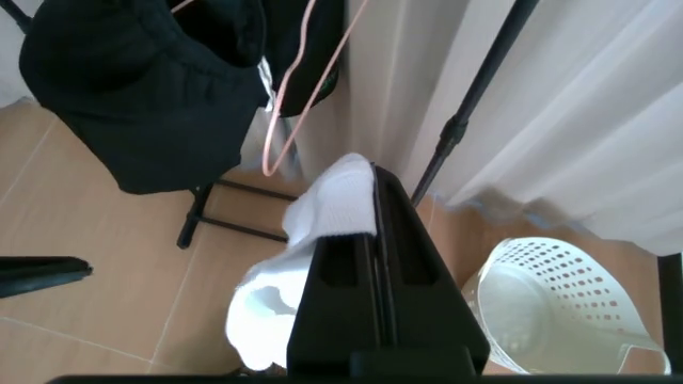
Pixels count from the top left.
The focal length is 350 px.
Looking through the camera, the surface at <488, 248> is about 4.3 feet away.
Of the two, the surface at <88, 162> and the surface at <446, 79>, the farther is the surface at <88, 162>.
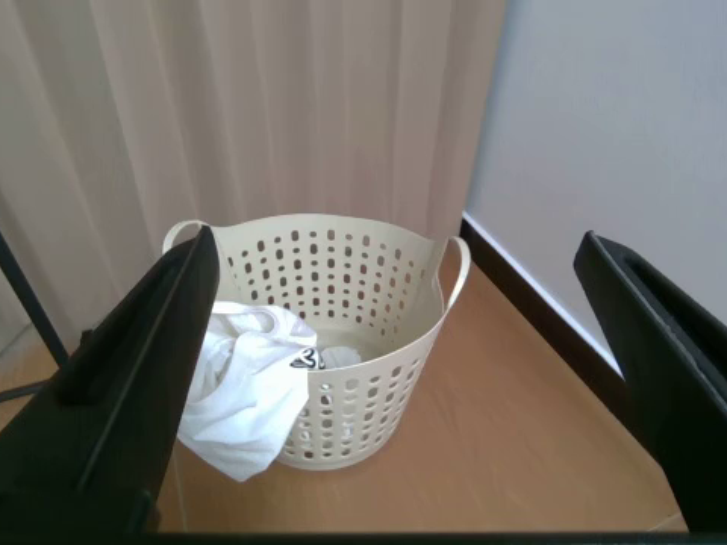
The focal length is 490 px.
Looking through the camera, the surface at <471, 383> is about 3.4 feet away.
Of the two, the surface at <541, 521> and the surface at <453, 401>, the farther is the surface at <453, 401>.
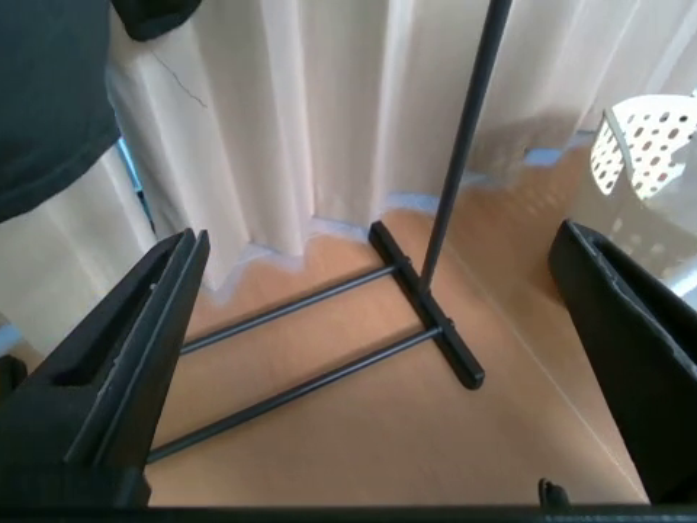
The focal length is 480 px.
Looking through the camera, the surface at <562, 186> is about 3.9 feet away.
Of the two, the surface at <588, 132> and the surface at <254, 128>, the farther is the surface at <588, 132>.
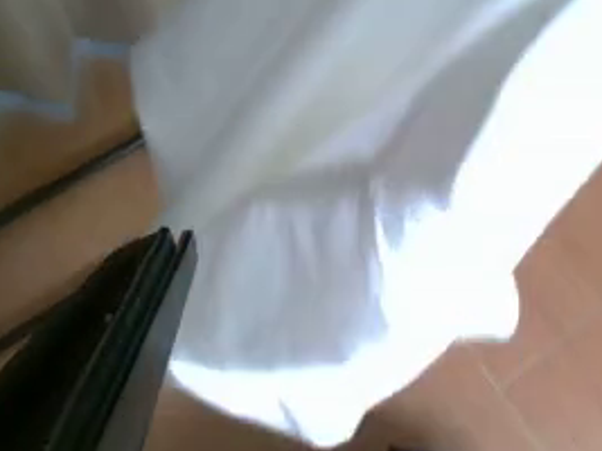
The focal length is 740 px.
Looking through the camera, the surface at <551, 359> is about 4.1 feet away.
